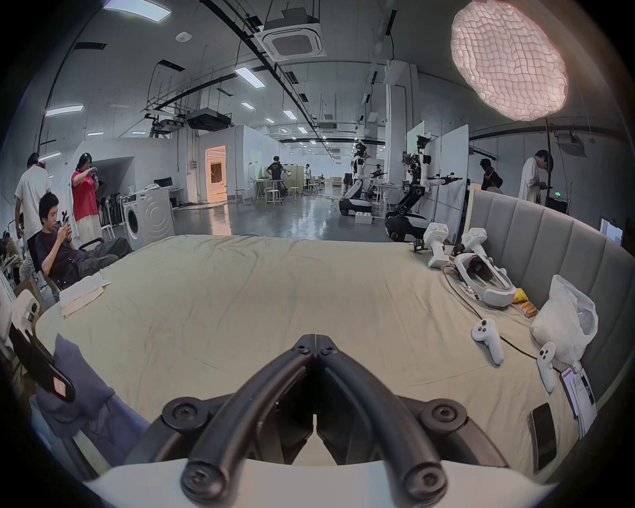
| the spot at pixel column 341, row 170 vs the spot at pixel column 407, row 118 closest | The spot at pixel column 407, row 118 |
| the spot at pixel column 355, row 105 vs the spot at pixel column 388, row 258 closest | The spot at pixel column 388, row 258 |
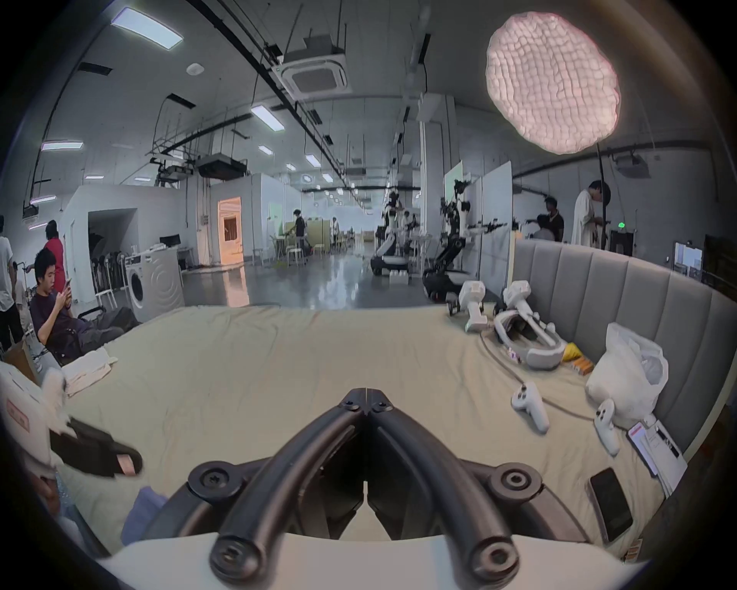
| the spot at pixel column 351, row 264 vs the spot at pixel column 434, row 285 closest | The spot at pixel column 434, row 285 |
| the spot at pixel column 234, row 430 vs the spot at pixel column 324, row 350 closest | The spot at pixel column 234, row 430 |
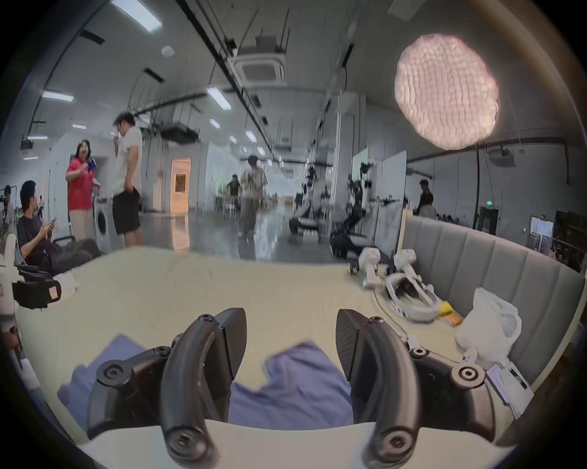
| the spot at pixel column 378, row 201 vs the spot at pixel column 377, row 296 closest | The spot at pixel column 377, row 296 |
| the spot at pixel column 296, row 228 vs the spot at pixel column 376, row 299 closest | The spot at pixel column 376, row 299 |
